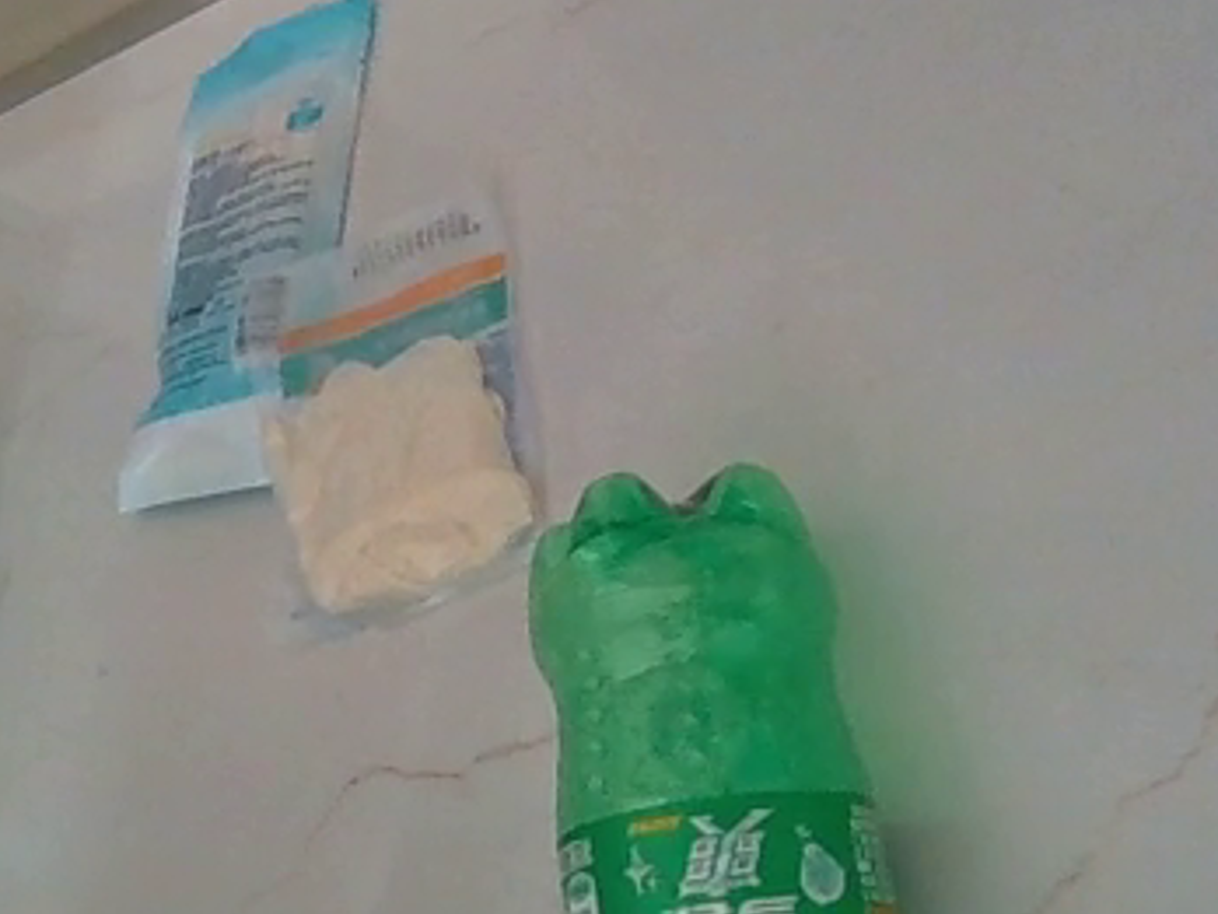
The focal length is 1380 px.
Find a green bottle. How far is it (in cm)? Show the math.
Location: (715, 863)
Edges: (560, 907), (887, 870)
Size in the image = sqrt((887 - 560)^2 + (907 - 870)^2) = 329 px
Actual size ≈ 5.9 cm
Depth = focal length * actual size / size in the image = 1380 * 5.9 / 329 = 24.7 cm
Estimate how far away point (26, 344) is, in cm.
55.7
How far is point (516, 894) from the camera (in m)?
0.33
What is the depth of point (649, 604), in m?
0.26
